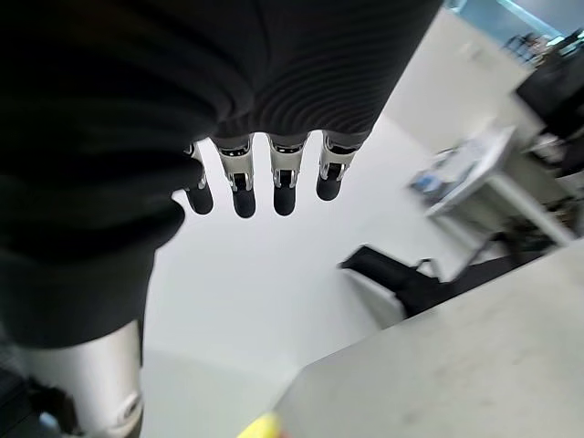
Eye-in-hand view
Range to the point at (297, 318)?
Roughly 30.7 in from the viewpoint.
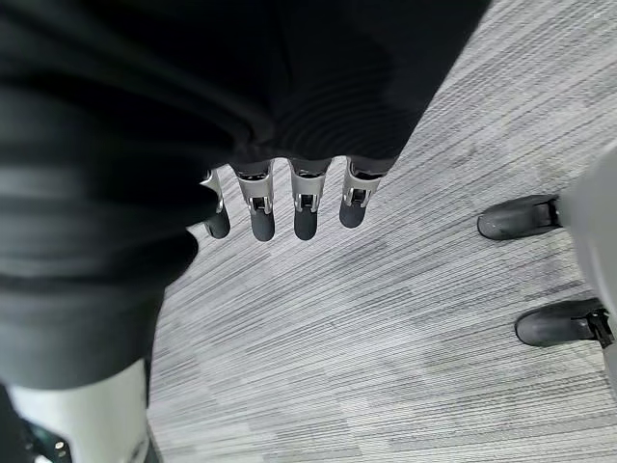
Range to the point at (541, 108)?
Roughly 18.3 in from the viewpoint.
